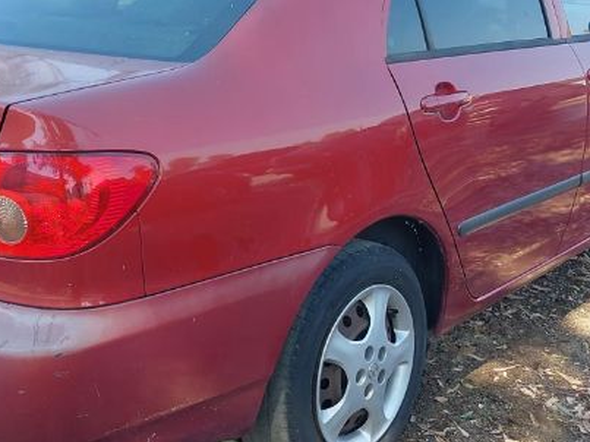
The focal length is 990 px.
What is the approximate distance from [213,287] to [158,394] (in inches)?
10.3

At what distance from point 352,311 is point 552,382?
3.63 feet

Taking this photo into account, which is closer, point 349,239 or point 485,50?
point 349,239

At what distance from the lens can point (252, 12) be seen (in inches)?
98.1

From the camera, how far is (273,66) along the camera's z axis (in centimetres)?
242

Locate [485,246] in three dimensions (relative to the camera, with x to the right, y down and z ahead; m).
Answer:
(0.60, 0.08, 3.18)

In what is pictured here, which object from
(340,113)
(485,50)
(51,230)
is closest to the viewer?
(51,230)

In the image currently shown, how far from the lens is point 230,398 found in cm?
237

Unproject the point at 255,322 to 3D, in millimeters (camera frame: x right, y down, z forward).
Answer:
(-93, 238, 2331)

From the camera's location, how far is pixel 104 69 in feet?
7.54

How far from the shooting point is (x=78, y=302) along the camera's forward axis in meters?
2.05

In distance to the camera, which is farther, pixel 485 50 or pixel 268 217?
pixel 485 50

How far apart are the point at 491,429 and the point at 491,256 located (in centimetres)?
55

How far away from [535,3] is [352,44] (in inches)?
45.1

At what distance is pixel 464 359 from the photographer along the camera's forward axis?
367 centimetres

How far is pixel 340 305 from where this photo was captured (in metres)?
2.56

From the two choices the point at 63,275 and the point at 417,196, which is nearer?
the point at 63,275

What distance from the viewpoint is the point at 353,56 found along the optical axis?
2626 millimetres

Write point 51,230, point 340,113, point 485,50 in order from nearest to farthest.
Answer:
point 51,230, point 340,113, point 485,50

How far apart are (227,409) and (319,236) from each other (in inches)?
18.6

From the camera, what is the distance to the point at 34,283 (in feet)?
6.74

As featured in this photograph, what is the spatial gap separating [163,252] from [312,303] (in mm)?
518

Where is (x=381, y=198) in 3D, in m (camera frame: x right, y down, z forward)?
(0.23, -0.06, 2.63)
